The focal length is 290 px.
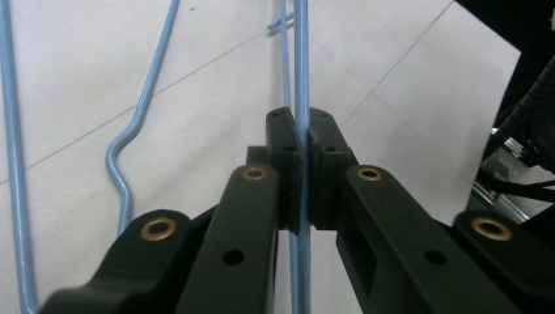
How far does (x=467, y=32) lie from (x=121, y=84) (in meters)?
0.373

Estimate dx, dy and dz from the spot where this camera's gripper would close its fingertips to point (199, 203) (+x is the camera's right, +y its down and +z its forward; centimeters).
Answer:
(-4.4, 2.8, 3.7)

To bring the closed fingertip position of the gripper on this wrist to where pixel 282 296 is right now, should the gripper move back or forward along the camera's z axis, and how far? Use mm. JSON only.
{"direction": "forward", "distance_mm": 30}

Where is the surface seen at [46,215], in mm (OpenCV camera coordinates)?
(-99, 25, 121)

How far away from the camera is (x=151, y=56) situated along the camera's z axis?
17.3 cm

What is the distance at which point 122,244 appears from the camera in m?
0.058

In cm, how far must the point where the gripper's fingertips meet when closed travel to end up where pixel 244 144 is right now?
6.6

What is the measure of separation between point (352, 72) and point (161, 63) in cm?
14.5

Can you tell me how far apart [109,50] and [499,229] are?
0.197m

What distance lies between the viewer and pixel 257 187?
74mm

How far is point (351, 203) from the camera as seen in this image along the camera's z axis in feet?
0.250

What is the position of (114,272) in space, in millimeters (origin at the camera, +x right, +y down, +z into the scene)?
(-30, 21, 51)

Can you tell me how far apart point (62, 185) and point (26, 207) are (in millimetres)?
15

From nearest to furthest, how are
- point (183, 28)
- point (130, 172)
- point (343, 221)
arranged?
point (343, 221) → point (130, 172) → point (183, 28)

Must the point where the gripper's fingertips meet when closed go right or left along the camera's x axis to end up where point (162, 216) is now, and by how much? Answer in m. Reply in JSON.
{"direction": "left", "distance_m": 0.032}

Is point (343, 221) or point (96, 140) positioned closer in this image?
point (343, 221)

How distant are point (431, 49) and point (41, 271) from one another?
0.345m

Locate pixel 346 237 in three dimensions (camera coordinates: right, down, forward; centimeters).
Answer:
(2.1, 2.5, 8.7)

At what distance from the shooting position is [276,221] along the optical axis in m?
0.072

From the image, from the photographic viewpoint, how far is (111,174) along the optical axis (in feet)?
0.442

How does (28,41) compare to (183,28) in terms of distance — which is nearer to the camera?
(28,41)

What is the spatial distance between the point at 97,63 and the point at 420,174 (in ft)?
0.729

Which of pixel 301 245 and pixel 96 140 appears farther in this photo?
pixel 96 140

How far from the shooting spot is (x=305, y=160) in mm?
101

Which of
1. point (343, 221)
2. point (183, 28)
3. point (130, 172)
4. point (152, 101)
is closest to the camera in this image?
point (343, 221)

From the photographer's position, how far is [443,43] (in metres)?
0.301

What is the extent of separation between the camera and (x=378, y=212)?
6.5cm
